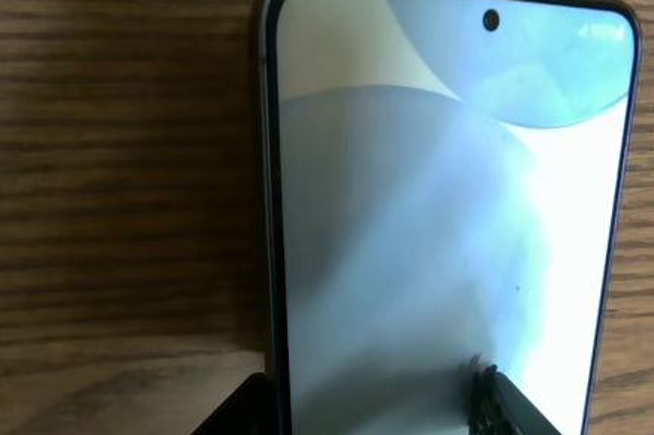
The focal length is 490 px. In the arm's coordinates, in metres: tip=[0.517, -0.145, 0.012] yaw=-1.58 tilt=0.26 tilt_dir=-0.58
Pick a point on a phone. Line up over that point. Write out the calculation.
Phone: at (446, 84)
Going straight down, the gripper lands at: (358, 401)
Gap right in the image ≈ 0.012 m
Gap up in the image ≈ 0.060 m
Image right, in the arm's axes = (cos(yaw), sin(yaw)) = (cos(-1.58), sin(-1.58)) = (-0.009, -1.000)
Image up, in the arm's axes = (-sin(yaw), cos(yaw)) = (1.000, -0.009)
Move = gap right * image right + gap up * image up = 0.012 * (-0.009, -1.000) + 0.060 * (1.000, -0.009) = (0.060, -0.013) m
Target = tip + move = (0.517, -0.145) + (0.060, -0.013) = (0.577, -0.158) m
Distance to move = sqrt(0.060^2 + (-0.013)^2) = 0.061 m
Lined up before moving (within 0.02 m)? 0.061 >= 0.02, so no
